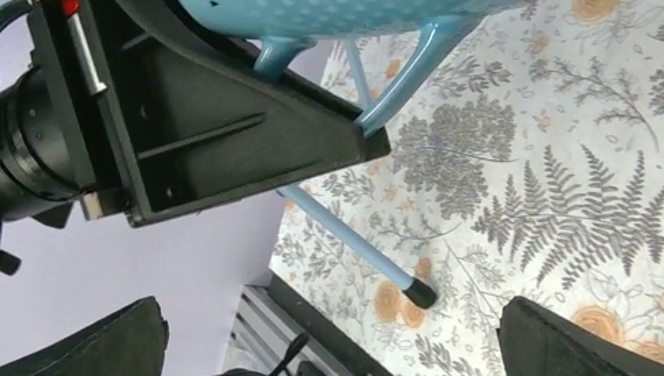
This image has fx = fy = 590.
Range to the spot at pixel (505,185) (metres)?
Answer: From the lens, the spot at pixel (505,185) is about 0.45 metres away.
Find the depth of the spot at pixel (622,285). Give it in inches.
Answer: The spot at pixel (622,285) is at a depth of 14 inches.
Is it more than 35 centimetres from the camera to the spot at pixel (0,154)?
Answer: Nope
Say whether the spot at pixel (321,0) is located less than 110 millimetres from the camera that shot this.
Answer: Nope
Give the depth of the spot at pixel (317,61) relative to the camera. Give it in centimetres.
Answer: The spot at pixel (317,61) has a depth from the camera of 75 centimetres.
